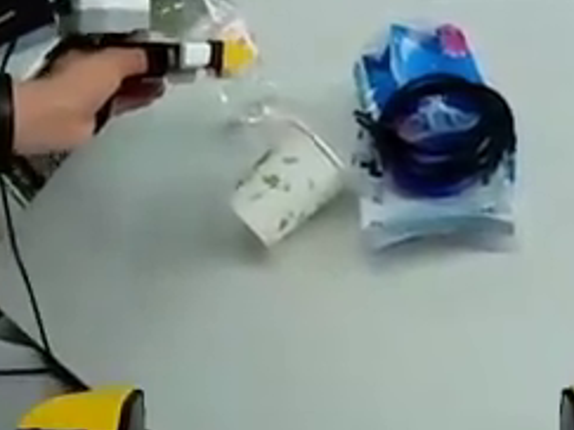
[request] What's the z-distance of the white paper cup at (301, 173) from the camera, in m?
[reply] It's about 0.359 metres away.
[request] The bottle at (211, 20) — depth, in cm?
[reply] 46.7 centimetres or so.
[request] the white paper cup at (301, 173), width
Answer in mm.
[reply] I'd estimate 56 millimetres.
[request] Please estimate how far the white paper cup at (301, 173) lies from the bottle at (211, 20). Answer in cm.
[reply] I'd say 21.0 centimetres.
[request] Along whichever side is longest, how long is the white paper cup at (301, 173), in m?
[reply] It measures roughly 0.082 metres.
